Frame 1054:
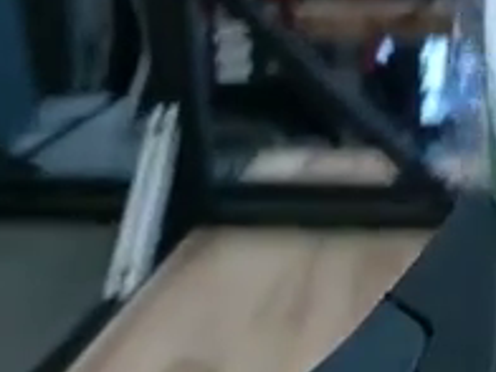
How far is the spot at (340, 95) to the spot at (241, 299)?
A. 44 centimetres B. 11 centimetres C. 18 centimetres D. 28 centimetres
C. 18 centimetres
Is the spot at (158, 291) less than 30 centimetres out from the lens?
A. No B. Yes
A. No
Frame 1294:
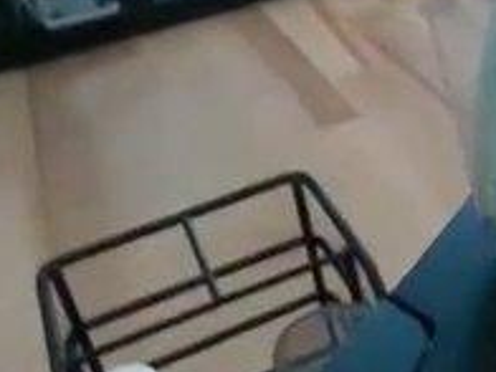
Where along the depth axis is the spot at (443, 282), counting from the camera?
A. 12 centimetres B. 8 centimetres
B. 8 centimetres
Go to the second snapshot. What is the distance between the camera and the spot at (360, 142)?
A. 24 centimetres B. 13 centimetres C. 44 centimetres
C. 44 centimetres
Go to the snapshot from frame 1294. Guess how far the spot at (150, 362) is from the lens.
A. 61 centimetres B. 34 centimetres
B. 34 centimetres
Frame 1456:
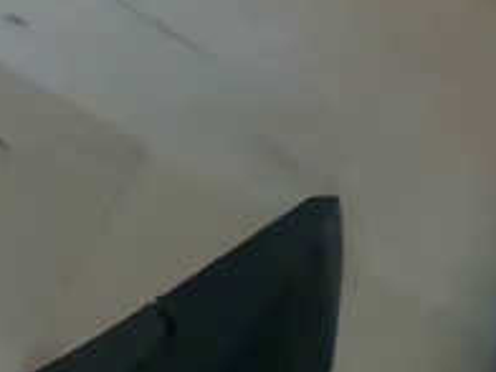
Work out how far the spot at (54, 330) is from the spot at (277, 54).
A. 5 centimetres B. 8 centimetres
A. 5 centimetres
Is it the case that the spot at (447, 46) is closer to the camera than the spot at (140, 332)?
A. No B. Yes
A. No
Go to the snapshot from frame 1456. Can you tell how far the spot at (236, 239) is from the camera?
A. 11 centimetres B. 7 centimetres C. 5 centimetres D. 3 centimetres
A. 11 centimetres
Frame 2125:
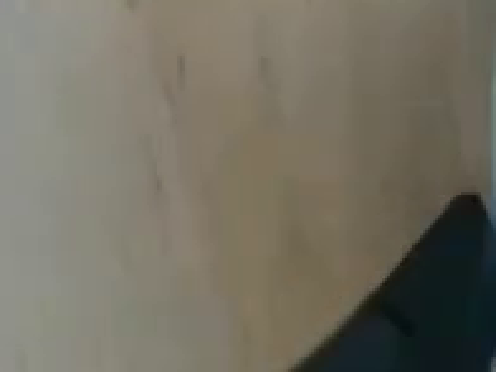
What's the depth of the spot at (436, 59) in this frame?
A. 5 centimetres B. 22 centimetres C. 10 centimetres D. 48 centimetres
C. 10 centimetres
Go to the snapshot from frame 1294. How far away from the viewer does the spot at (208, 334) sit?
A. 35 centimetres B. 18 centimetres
A. 35 centimetres
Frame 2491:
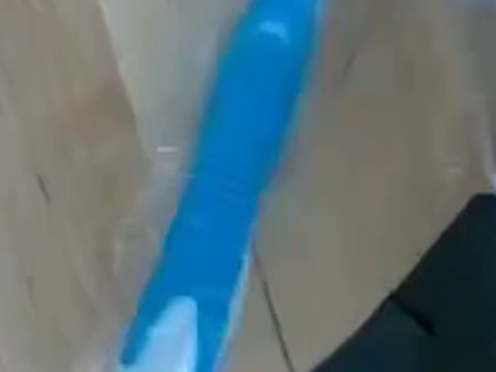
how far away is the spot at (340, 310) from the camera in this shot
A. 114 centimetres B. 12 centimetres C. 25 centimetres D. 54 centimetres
B. 12 centimetres
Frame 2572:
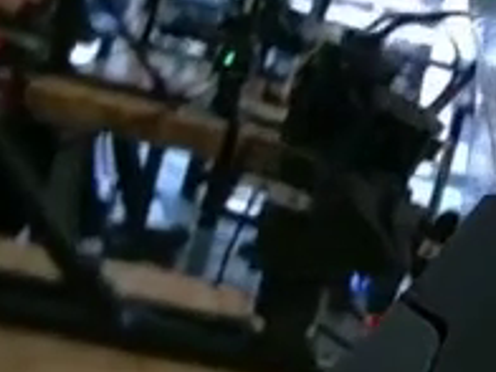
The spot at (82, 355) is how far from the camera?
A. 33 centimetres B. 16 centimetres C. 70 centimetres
C. 70 centimetres
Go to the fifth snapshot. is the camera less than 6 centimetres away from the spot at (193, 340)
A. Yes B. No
B. No
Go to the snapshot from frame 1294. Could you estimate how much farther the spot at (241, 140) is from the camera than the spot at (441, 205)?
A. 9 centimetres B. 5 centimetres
A. 9 centimetres
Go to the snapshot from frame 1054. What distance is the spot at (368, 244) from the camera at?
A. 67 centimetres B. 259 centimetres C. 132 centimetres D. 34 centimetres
A. 67 centimetres
